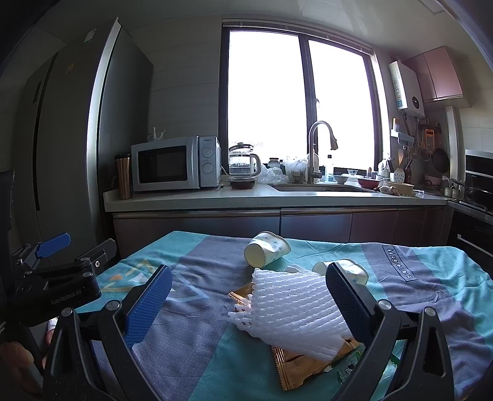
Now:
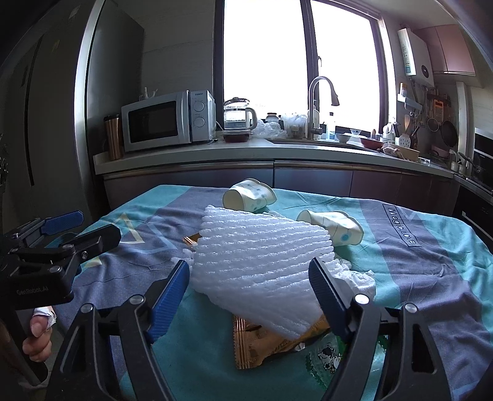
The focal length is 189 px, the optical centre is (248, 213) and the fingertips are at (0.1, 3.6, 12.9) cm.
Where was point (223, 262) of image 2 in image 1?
[278, 314]
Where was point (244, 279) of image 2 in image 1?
[293, 324]
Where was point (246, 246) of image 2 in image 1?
[291, 300]
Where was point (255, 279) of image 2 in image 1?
[300, 323]
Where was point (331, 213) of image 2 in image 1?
[340, 262]
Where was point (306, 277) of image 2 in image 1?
[333, 318]
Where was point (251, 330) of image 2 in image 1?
[290, 361]
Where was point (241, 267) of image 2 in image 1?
[290, 316]
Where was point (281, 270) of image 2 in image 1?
[316, 315]
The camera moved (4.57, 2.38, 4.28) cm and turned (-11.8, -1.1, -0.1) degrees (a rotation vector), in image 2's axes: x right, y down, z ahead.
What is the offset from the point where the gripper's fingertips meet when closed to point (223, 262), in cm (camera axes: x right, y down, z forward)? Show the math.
Match in image 1: (278, 314)
Lens distortion: too large to triangulate
Depth by eye ≈ 12.7 cm
Right of the camera = (x - centre x) * depth / focal length = (223 - 248) * 12.7 / 189 = -1.7 cm
Down from the camera = (y - centre y) * depth / focal length = (262 - 213) * 12.7 / 189 = 3.3 cm
Offset = (right, down, depth) - fingertips = (-1.7, 3.3, 12.7) - (0.1, 3.6, 12.9) = (-1.8, -0.3, -0.2) cm
Between the fingers? yes
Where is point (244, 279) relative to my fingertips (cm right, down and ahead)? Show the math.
Match in image 1: (293, 324)
Lens distortion: too large to triangulate
Depth by eye ≈ 11.9 cm
Right of the camera ≈ -0.2 cm
Down from the camera ≈ 4.3 cm
Offset = (right, down, depth) - fingertips = (-0.2, 4.3, 11.9) - (0.1, 3.6, 12.9) = (-0.3, 0.7, -1.0) cm
Between the fingers? yes
